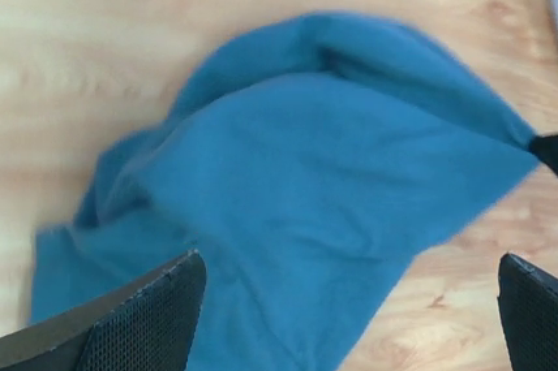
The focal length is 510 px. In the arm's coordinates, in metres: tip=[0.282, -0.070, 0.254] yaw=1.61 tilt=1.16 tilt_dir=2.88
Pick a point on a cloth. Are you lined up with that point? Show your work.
Cloth: at (331, 146)
Going straight down, the gripper lands at: (147, 284)
Offset right in the image ≈ 0.131 m
Offset up in the image ≈ 0.117 m
Image right, in the arm's axes = (cos(yaw), sin(yaw)) = (cos(1.61), sin(1.61)) = (-0.039, 0.999)
Image up, in the arm's axes = (-sin(yaw), cos(yaw)) = (-0.999, -0.039)
Move = offset right · image right + offset up · image up = 0.131 · (-0.039, 0.999) + 0.117 · (-0.999, -0.039) = (-0.122, 0.126) m
New position = tip + move = (0.282, -0.070) + (-0.122, 0.126) = (0.160, 0.056) m
Length of the move = √((-0.122)² + 0.126²) = 0.175 m
Lined up (within 0.02 m)? 0.175 ≥ 0.02, so no
